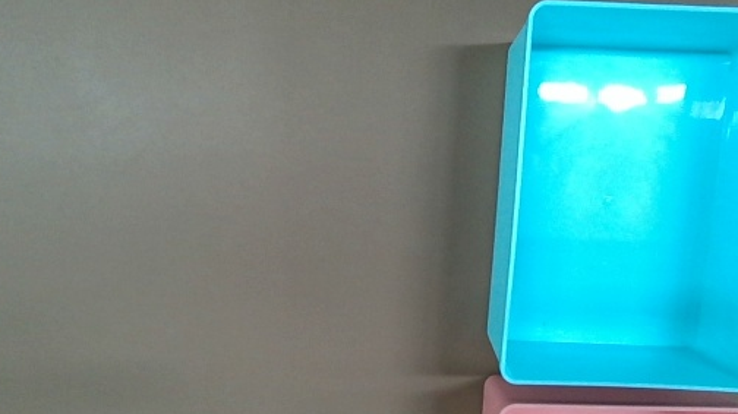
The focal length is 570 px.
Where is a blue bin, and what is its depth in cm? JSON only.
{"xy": [661, 120], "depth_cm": 55.9}
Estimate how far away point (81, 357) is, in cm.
59.3
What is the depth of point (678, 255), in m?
0.577
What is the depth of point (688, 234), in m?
0.574
